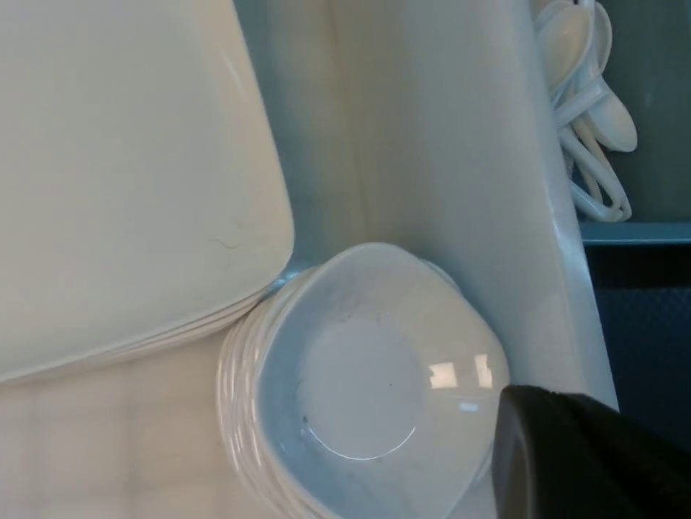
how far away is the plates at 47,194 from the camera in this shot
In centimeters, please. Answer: Around 30.2 centimetres.
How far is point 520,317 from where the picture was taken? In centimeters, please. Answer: Around 32.8 centimetres.
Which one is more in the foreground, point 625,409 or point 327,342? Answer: Point 327,342.
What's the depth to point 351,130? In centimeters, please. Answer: Around 43.9 centimetres.
